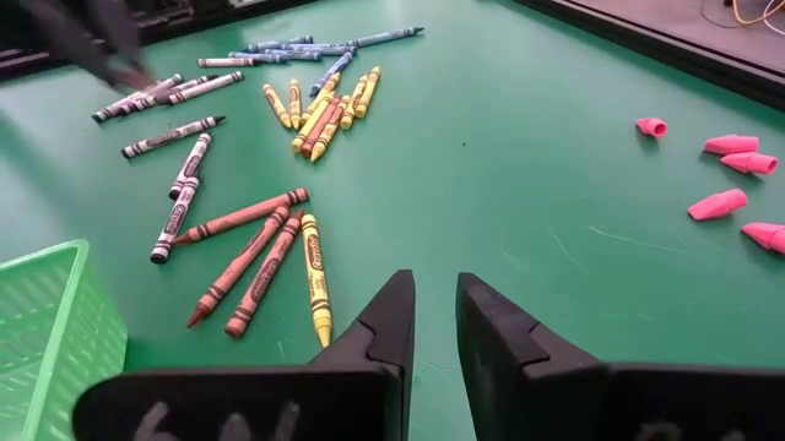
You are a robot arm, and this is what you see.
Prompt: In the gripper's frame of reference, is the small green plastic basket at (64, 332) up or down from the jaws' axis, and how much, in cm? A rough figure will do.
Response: Move the gripper 4 cm down.

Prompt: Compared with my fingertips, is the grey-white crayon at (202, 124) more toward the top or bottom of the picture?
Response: The grey-white crayon at (202, 124) is nearer the top of the picture than the fingertips.

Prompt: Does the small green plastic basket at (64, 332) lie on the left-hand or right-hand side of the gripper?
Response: I'm going with left.

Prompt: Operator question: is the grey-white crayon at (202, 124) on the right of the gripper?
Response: Nope

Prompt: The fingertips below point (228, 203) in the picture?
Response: Yep.

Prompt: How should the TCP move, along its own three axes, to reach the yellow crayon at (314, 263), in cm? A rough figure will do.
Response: It's 6 cm left, 5 cm down and 11 cm forward in the gripper's frame.

